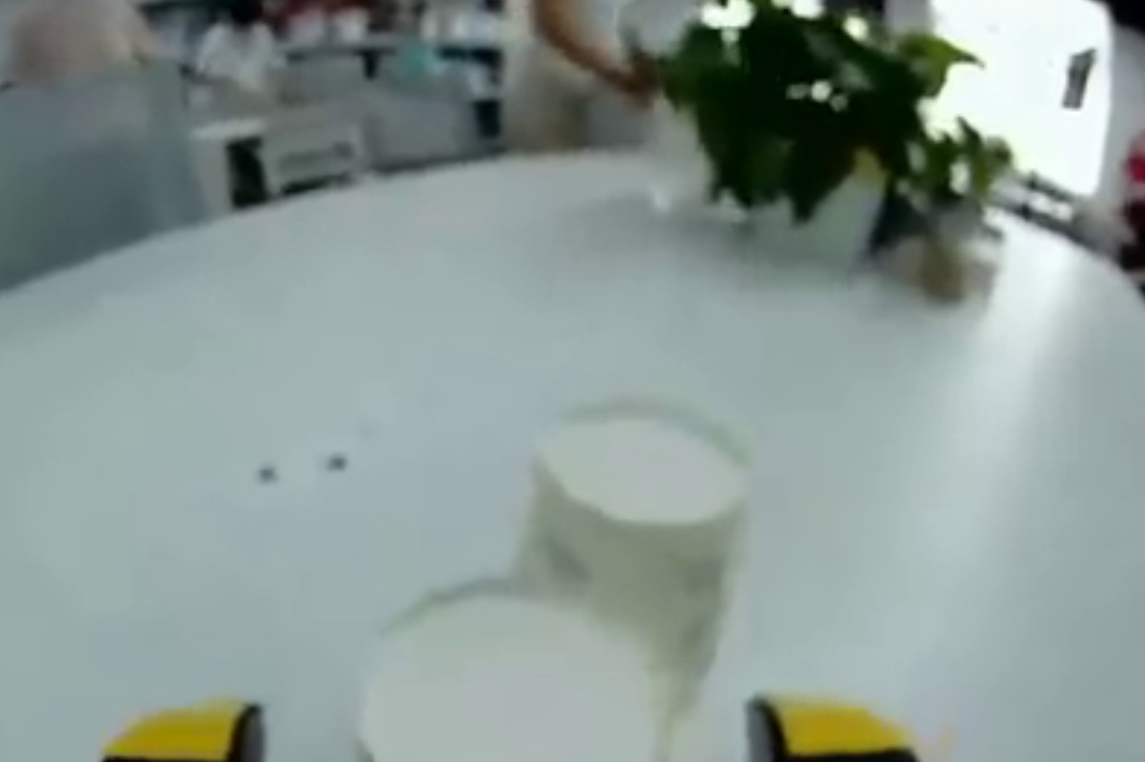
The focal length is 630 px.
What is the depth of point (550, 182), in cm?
87.2
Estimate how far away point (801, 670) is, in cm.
18.5
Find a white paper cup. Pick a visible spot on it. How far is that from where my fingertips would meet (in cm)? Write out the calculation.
Where the fingertips would meet: pixel (478, 684), depth ≈ 12.4 cm
White paper cup: pixel (638, 486), depth ≈ 13.8 cm
Forward = object depth - fingertip depth = 13.8 - 12.4 = 1.4 cm
Right of the fingertips ≈ 3.6 cm
Down from the fingertips ≈ -4.1 cm
Total distance = √(forward² + right² + down²) = √(1.4² + 3.6² + (-4.1)²) = 5.6 cm
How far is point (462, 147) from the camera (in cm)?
264.1
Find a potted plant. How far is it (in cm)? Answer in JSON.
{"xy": [807, 106], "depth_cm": 44.6}
